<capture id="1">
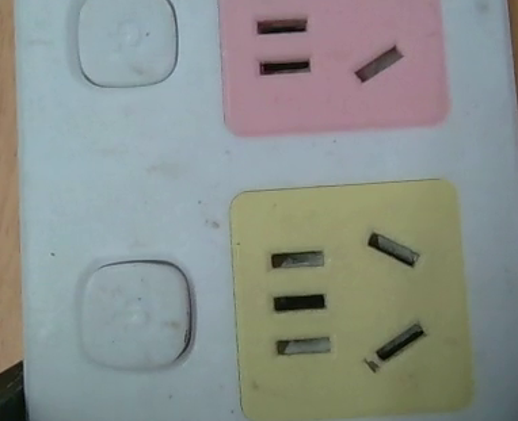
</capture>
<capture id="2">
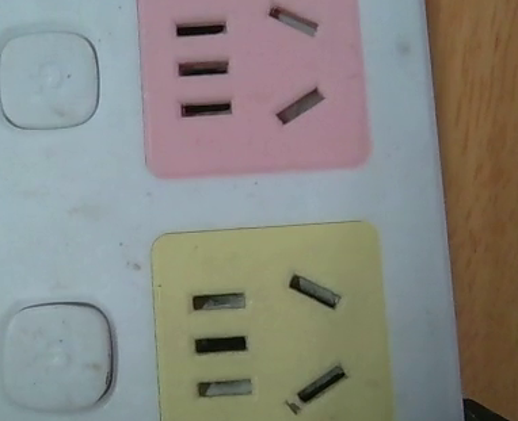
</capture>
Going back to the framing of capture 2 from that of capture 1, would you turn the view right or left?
right
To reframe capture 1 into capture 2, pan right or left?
right
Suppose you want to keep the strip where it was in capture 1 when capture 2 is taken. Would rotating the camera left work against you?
no
